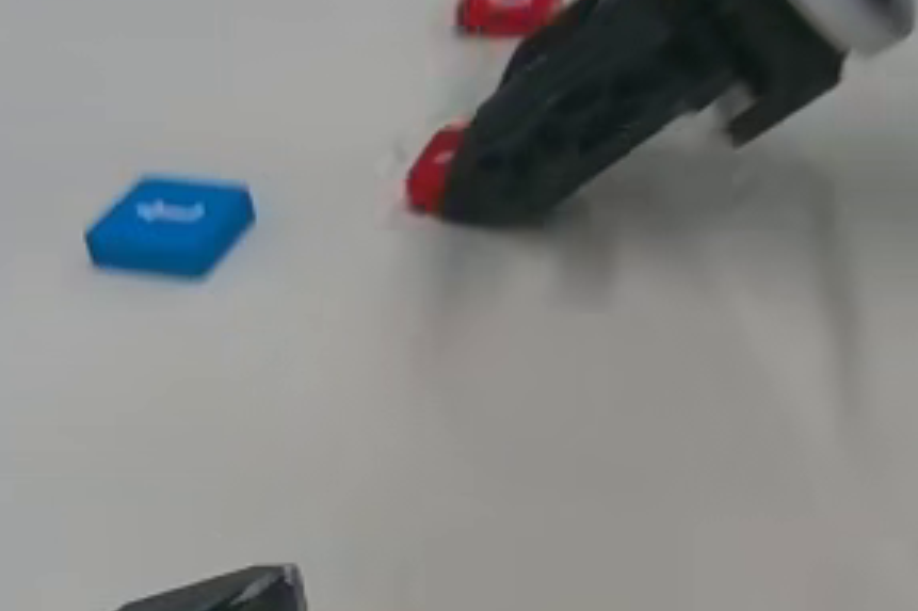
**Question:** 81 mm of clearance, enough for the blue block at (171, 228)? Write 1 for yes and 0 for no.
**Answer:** 1

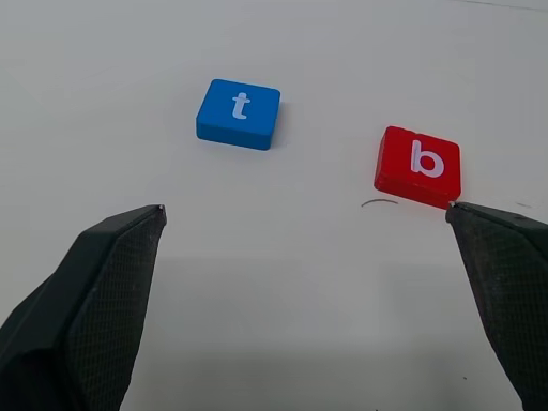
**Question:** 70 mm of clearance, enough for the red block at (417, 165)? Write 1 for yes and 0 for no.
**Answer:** 1

